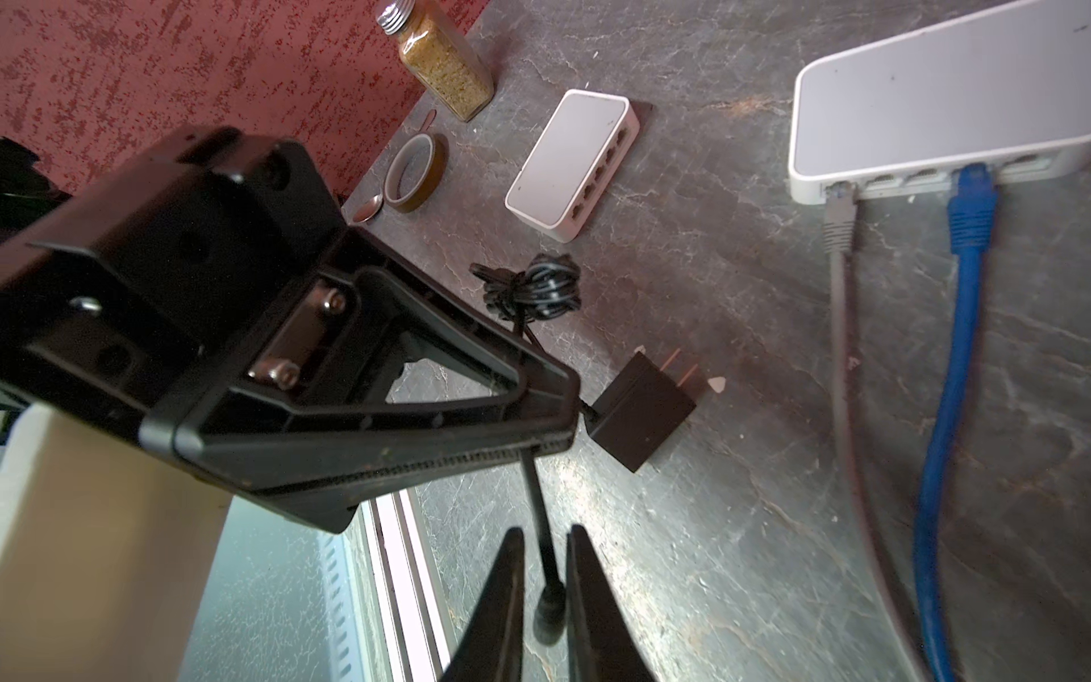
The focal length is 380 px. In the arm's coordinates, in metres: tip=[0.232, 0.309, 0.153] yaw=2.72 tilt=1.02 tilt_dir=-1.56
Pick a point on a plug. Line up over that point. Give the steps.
Plug: at (642, 406)
Going straight down, the gripper lands at: (537, 549)
Gap right in the picture ≈ -0.004 m
Gap up in the picture ≈ 0.054 m
Picture right, in the arm's axes = (cos(yaw), sin(yaw)) = (cos(2.72), sin(2.72)) = (-0.912, 0.409)
Picture up, in the arm's axes = (-sin(yaw), cos(yaw)) = (-0.409, -0.912)
Move = gap right × picture right + gap up × picture up = -0.004 × (-0.912, 0.409) + 0.054 × (-0.409, -0.912) = (-0.018, -0.051) m
Goal = tip + move = (0.232, 0.309) + (-0.018, -0.051) = (0.214, 0.258) m
Distance to move = √((-0.018)² + (-0.051)²) = 0.054 m
Lined up before moving (within 0.02 m)? 0.054 ≥ 0.02, so no
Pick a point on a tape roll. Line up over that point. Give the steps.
Tape roll: at (426, 143)
Going straight down, the gripper lands at: (537, 549)
Gap right in the picture ≈ -0.224 m
Gap up in the picture ≈ 0.372 m
Picture right, in the arm's axes = (cos(yaw), sin(yaw)) = (cos(2.72), sin(2.72)) = (-0.912, 0.409)
Picture up, in the arm's axes = (-sin(yaw), cos(yaw)) = (-0.409, -0.912)
Move = gap right × picture right + gap up × picture up = -0.224 × (-0.912, 0.409) + 0.372 × (-0.409, -0.912) = (0.052, -0.431) m
Goal = tip + move = (0.232, 0.309) + (0.052, -0.431) = (0.284, -0.122) m
Distance to move = √(0.052² + (-0.431)²) = 0.434 m
Lined up before moving (within 0.02 m)? 0.434 ≥ 0.02, so no
